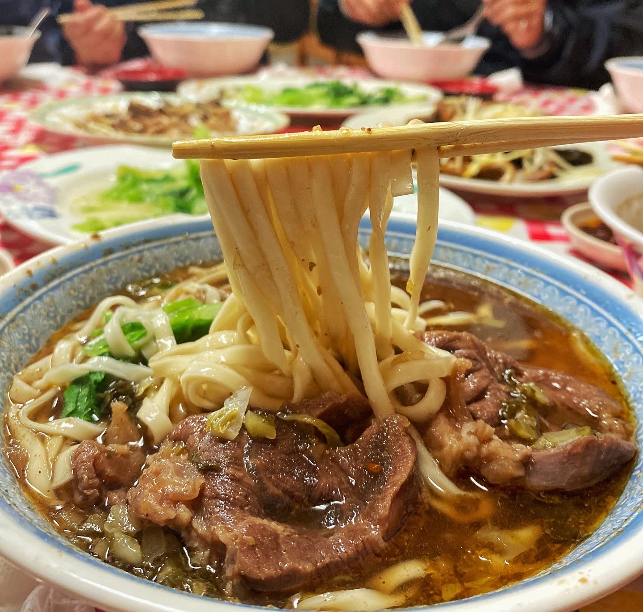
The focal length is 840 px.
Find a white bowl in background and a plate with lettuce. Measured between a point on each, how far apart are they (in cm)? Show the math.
White bowl in background: pixel (206, 46), depth ≈ 92.6 cm
Plate with lettuce: pixel (310, 94), depth ≈ 84.3 cm
Gap across the image ≈ 13.7 cm
Depth gap = 92.6 - 84.3 = 8.3 cm
Total distance = √(gap across the image² + depth gap²) = √(13.7² + 8.3²) = 16.0 cm
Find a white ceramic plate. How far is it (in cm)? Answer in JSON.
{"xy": [282, 83], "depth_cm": 90.4}
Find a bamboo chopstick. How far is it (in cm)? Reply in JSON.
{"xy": [164, 15], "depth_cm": 95.6}
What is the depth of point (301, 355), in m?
0.464
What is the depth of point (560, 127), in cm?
43.8
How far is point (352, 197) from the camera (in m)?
0.446
